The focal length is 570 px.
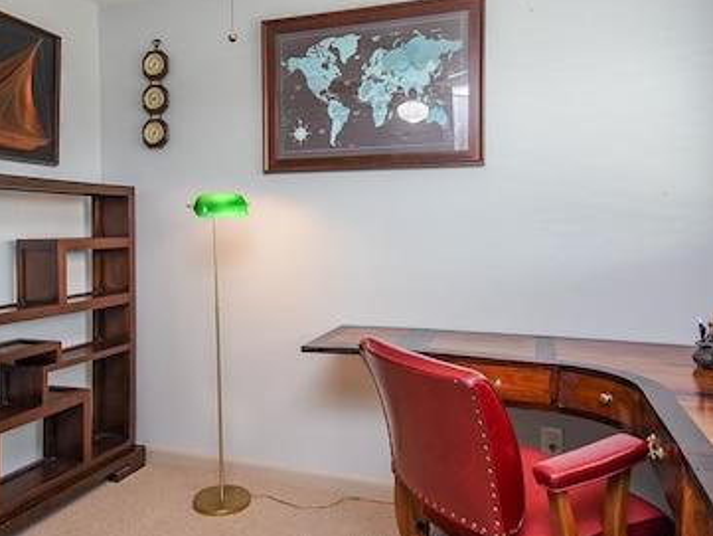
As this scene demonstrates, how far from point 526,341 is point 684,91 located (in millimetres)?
1122

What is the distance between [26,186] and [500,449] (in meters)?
2.10

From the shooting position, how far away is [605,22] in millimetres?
2302

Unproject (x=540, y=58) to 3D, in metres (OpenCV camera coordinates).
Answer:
(0.75, -0.87, 2.38)

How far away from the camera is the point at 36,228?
2.69 meters

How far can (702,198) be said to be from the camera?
2232mm

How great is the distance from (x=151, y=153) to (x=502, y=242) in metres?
1.86

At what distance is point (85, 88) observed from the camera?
2.97 m

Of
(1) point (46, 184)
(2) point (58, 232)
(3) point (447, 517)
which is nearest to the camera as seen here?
(3) point (447, 517)

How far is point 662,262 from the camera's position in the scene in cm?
229

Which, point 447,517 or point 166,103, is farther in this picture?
point 166,103

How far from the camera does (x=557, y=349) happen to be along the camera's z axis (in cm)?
217

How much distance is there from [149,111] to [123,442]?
172 centimetres

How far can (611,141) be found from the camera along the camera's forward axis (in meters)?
2.32

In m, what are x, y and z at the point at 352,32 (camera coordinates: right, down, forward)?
(-0.02, -1.08, 2.59)

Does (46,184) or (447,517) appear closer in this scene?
(447,517)

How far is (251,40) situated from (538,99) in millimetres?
1396

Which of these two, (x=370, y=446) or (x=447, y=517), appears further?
(x=370, y=446)

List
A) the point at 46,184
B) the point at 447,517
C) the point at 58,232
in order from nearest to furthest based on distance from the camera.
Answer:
1. the point at 447,517
2. the point at 46,184
3. the point at 58,232

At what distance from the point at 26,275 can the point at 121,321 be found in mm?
545

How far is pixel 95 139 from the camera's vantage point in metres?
3.04

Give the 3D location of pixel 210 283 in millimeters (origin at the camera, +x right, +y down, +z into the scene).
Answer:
(-758, 78, 2921)

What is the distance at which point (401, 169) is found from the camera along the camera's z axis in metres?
2.57
